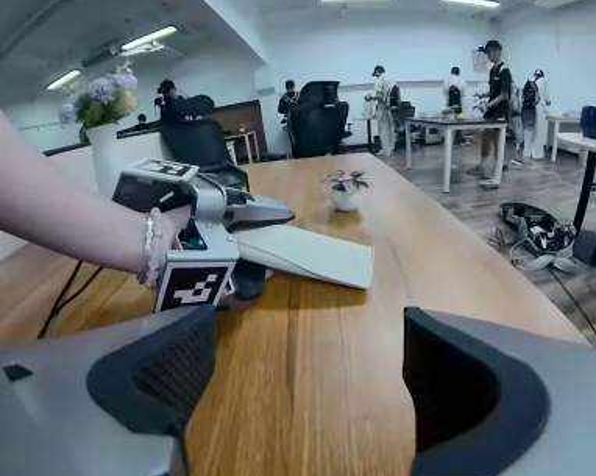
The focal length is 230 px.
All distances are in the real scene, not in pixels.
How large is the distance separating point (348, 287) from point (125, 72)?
614mm

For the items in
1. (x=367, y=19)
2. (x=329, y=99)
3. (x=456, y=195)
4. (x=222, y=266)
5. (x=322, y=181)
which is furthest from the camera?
(x=367, y=19)

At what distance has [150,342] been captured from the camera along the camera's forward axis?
0.194 feet

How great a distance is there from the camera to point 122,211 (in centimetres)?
17.2

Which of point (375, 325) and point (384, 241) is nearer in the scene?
point (375, 325)

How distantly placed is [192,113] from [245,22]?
2776mm

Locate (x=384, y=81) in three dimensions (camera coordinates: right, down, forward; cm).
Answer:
(155.4, -270.4, 343.4)

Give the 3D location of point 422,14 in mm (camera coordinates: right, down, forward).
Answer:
(2585, -4417, 3135)

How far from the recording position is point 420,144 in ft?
14.396

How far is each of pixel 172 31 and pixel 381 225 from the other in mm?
4883

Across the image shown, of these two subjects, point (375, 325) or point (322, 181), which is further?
point (322, 181)

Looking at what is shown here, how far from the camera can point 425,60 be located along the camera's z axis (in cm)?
361.7

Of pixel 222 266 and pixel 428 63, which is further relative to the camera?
pixel 428 63

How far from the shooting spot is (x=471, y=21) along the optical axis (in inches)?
119.07

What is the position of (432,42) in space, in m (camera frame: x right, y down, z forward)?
(2.835, -3.890, 3.410)

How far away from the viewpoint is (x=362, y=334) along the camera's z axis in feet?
0.686

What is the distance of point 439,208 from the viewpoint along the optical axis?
0.403 metres

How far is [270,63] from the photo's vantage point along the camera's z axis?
392.9 centimetres

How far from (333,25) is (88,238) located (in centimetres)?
536.2

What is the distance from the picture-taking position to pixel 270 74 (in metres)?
4.016

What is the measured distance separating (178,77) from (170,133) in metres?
4.468

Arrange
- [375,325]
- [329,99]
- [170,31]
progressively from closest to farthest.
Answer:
1. [375,325]
2. [329,99]
3. [170,31]

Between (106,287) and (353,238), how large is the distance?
0.373 meters
